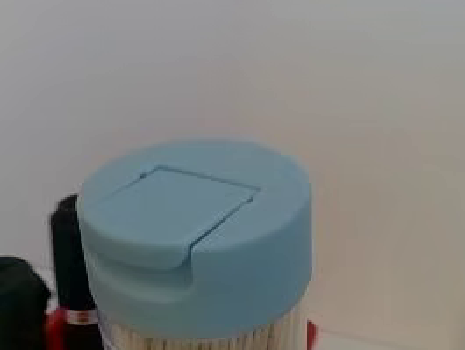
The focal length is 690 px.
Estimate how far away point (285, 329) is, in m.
0.134
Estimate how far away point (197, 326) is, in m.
0.123
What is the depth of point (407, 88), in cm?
47.9
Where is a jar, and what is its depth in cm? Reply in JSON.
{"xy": [193, 227], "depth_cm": 12.2}
